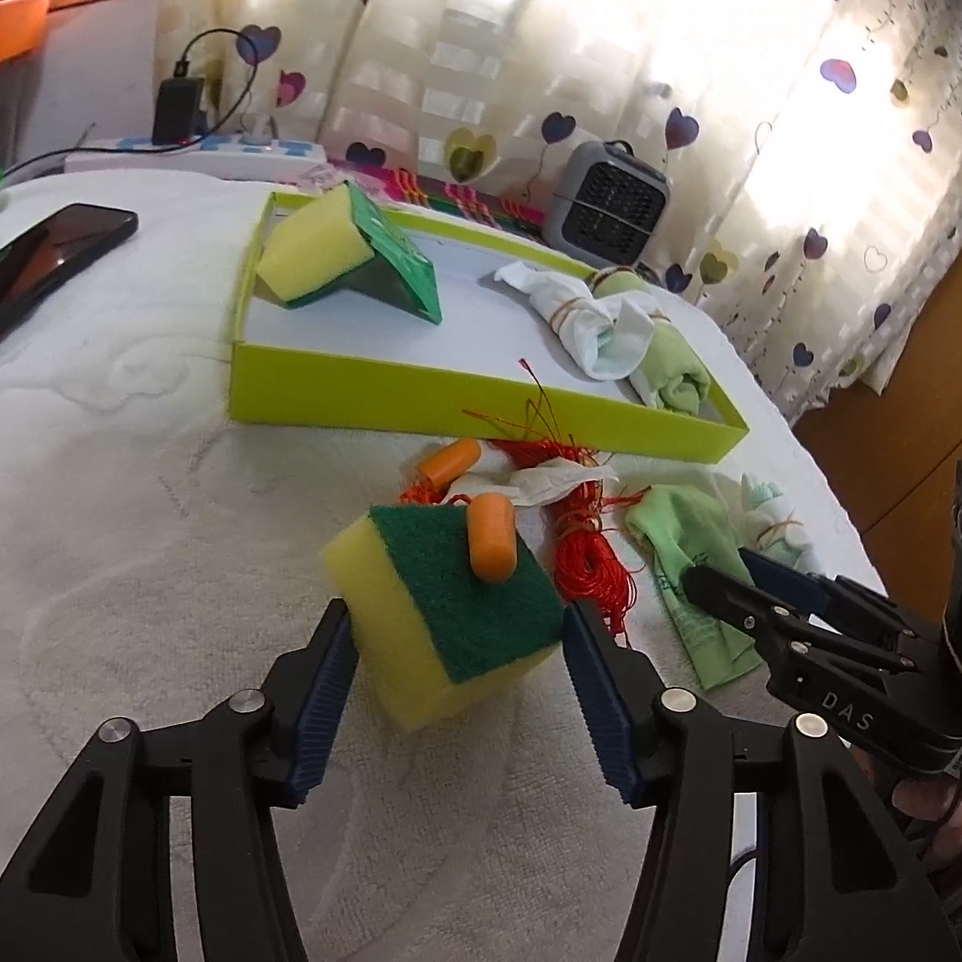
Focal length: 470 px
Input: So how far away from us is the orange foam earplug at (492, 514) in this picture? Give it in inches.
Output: 4.4 in from the camera.
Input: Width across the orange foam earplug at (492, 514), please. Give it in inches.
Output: Best guess: 0.4 in.
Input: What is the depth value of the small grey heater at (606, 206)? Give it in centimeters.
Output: It's about 39.8 cm away.
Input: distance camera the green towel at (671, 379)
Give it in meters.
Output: I'd estimate 0.248 m.
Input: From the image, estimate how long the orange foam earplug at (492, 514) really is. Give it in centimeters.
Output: Maybe 2.2 cm.
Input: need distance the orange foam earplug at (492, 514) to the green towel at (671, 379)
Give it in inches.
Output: ~7.5 in
